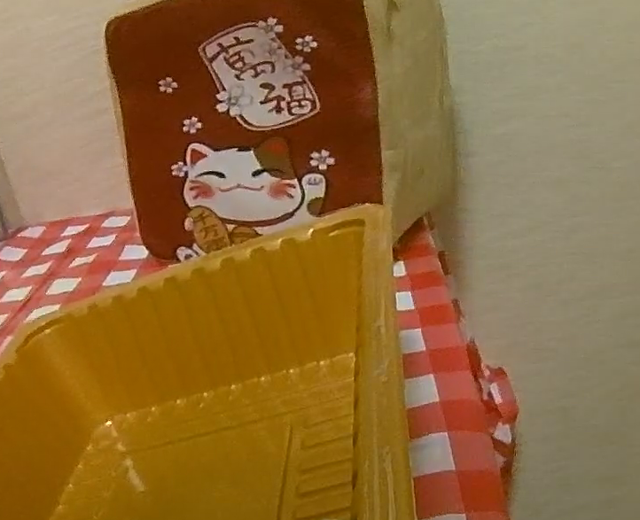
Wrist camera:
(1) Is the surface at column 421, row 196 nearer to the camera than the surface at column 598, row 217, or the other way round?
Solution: The surface at column 421, row 196.
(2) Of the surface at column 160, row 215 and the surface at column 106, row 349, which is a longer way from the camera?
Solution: The surface at column 160, row 215.
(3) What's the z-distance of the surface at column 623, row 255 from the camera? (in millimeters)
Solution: 749 mm.
